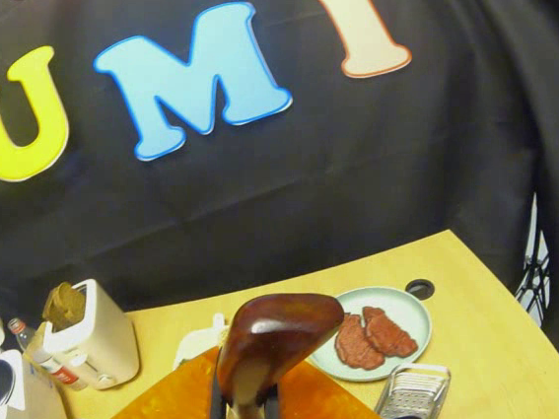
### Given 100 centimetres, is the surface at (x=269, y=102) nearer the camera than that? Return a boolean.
true

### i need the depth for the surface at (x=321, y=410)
8.4 centimetres

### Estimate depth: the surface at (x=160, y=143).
61.1 centimetres

